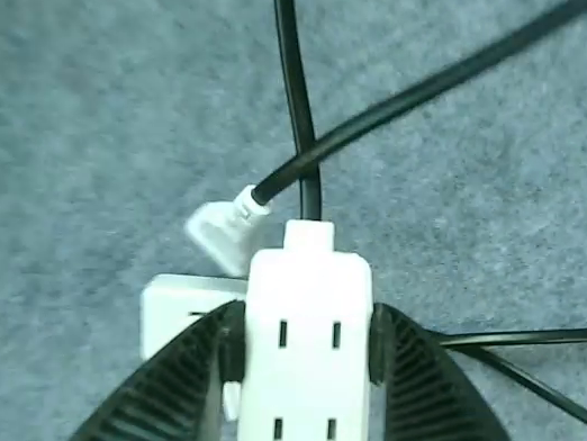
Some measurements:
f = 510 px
Which is farther from the spot the photo was taken from, the surface at column 364, row 107 or the outlet block at column 307, row 396?

The surface at column 364, row 107

Of the surface at column 532, row 208 and the surface at column 26, row 431, which is a longer way from the camera?

The surface at column 26, row 431

camera to the surface at column 294, row 316 distance pls

120 mm

Range to the surface at column 427, row 198?

190 mm

Where along the depth axis is the surface at column 29, row 383, counting from the camera?

215 mm

Taking depth into account, what's the distance between the surface at column 532, row 208 and the outlet block at column 307, row 396?

120 mm

